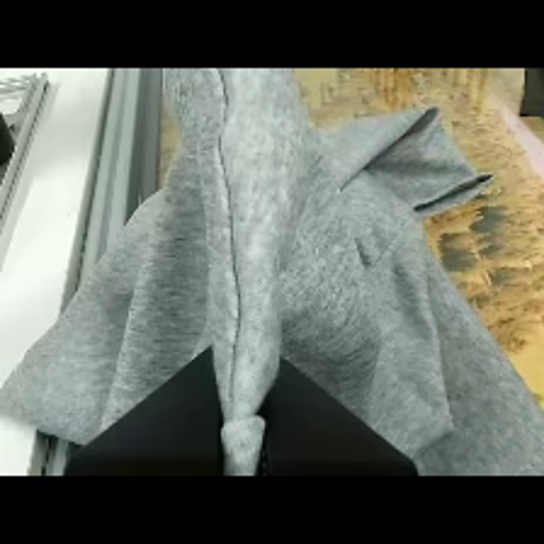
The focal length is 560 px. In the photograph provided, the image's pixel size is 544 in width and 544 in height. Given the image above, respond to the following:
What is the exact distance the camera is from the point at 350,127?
20.13 inches

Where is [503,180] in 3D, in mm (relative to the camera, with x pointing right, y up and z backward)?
(258, 115, -538)

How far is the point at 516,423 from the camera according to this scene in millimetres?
316

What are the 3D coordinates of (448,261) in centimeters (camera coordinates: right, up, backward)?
(17.7, 3.3, -46.6)

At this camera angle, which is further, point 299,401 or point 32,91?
point 32,91

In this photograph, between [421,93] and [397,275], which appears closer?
[397,275]

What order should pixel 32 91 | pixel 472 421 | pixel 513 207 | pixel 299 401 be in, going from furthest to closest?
pixel 32 91
pixel 513 207
pixel 472 421
pixel 299 401

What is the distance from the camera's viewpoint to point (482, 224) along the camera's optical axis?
0.49 m

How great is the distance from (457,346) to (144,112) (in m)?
0.51

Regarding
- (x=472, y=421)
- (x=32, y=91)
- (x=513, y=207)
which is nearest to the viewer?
(x=472, y=421)

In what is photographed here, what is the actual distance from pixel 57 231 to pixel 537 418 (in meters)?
0.42

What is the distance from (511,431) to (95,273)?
1.037ft

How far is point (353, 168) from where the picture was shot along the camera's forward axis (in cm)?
45.0

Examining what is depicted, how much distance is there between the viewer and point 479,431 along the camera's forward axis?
0.32 m

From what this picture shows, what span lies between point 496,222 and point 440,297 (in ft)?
0.48

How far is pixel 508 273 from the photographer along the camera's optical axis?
45.0 centimetres

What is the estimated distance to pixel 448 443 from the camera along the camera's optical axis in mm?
316

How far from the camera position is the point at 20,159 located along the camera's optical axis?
62.6cm

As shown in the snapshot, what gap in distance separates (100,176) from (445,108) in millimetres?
401

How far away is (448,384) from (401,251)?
0.357ft

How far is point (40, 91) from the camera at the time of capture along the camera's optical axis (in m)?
0.76

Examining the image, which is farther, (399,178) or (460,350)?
(399,178)

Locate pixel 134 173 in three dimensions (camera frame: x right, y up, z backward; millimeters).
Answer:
(-110, 137, -602)
